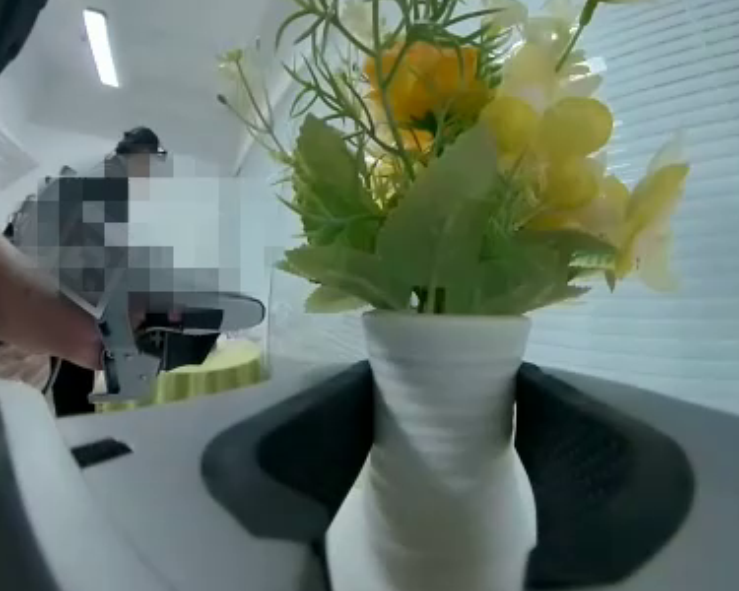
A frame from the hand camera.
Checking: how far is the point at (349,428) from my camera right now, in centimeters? 10 cm.
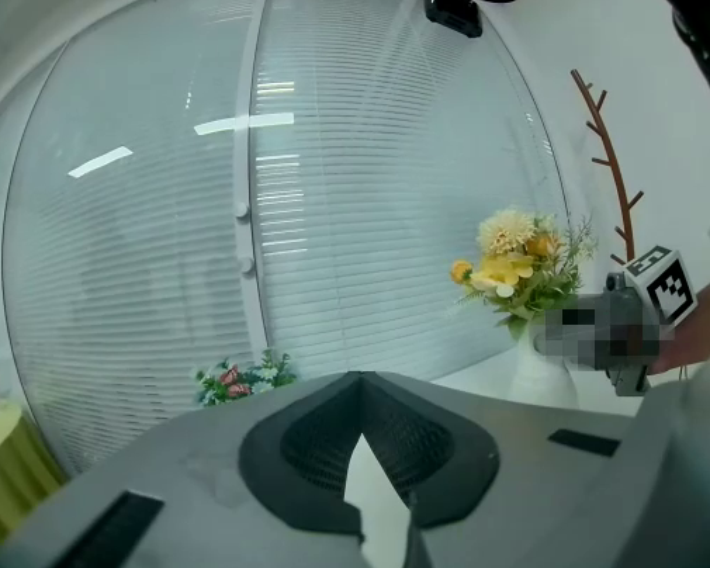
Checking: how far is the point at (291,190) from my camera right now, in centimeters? 39 cm.
